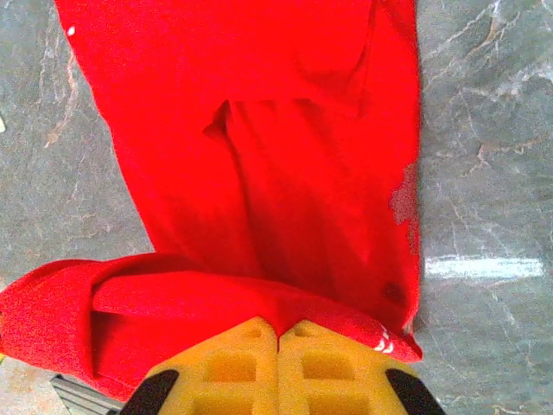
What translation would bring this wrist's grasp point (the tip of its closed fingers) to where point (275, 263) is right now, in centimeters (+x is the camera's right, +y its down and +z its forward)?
(-0.4, 0.5, 13.6)

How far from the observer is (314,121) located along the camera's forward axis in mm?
180

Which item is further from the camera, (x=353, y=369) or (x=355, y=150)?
(x=355, y=150)

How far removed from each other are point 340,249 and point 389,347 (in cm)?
5.8

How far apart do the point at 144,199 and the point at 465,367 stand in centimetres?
24.9

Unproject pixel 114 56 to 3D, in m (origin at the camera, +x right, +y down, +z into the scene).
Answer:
(-0.108, -0.096, 0.218)

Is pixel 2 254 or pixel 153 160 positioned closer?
pixel 153 160

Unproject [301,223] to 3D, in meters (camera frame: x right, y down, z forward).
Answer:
(0.013, 0.012, 0.208)

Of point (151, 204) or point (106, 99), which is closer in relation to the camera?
point (106, 99)

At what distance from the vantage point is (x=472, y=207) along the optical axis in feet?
0.546

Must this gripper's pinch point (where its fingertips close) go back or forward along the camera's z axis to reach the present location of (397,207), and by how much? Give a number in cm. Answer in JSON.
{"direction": "forward", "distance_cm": 8.5}

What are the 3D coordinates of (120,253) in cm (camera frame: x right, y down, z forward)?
(-16.5, 5.1, 34.7)

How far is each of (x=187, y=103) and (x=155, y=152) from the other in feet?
0.158

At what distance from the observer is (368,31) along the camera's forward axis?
0.493 ft

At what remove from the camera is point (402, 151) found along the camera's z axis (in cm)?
16.7

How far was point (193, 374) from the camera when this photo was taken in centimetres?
6.3

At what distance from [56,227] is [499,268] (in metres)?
0.439

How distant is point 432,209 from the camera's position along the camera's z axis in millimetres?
176

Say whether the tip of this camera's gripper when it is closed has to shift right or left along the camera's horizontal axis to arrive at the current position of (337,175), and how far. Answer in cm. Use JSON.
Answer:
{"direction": "right", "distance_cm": 3.1}

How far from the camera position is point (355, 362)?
68 mm

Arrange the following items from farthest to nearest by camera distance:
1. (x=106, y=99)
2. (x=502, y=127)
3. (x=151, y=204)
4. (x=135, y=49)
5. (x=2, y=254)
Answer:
(x=2, y=254), (x=151, y=204), (x=106, y=99), (x=135, y=49), (x=502, y=127)

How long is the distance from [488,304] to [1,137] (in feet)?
1.585

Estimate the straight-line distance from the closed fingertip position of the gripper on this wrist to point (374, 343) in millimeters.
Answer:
74

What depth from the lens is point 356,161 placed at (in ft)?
0.587

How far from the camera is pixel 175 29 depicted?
187mm

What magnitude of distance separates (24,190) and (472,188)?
0.461 metres

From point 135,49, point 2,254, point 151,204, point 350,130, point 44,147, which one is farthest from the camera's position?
point 2,254
